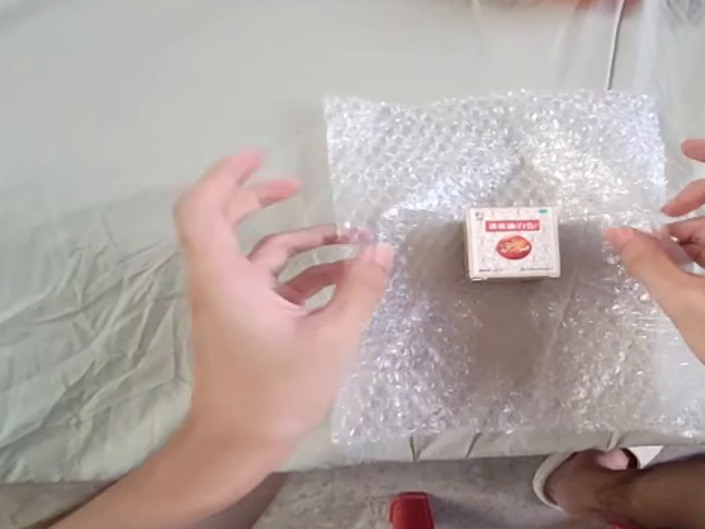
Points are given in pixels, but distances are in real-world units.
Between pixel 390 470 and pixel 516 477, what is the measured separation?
19.7 centimetres

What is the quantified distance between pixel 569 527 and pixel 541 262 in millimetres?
760

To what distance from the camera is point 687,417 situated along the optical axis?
0.21 meters

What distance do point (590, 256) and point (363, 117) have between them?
168 millimetres

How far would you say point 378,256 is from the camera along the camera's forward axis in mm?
219

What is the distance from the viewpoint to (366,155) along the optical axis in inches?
10.86

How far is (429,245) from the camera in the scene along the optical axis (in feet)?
0.86

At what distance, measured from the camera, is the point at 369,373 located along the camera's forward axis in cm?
25.4

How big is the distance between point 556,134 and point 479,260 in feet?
0.37

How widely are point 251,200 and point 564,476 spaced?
669 millimetres

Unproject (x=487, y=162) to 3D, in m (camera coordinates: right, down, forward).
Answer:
(0.079, -0.078, 0.266)

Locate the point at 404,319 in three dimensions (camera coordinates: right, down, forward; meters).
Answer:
(0.030, 0.039, 0.257)

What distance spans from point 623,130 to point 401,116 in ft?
0.42

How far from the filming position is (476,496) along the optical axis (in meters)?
0.71

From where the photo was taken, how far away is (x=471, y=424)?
247 millimetres

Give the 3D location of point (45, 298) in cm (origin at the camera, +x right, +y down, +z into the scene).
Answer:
(-16.8, 2.6, 31.7)

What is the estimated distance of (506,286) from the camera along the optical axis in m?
0.26

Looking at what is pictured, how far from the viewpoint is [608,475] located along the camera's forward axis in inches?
19.97
